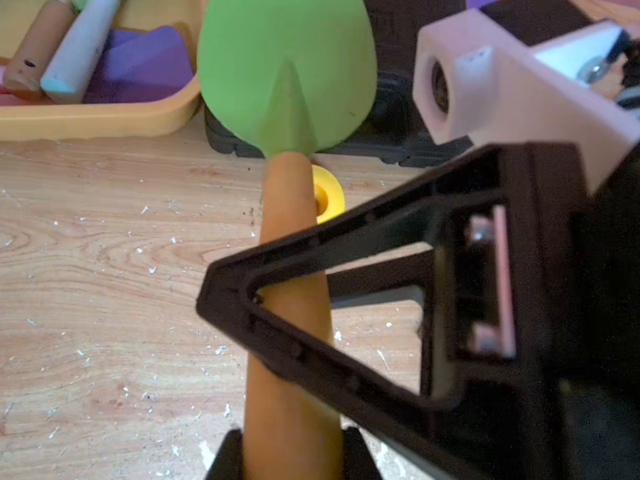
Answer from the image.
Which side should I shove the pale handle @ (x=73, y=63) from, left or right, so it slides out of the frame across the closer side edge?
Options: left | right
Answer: right
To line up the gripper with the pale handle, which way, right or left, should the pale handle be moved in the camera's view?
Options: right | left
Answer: right
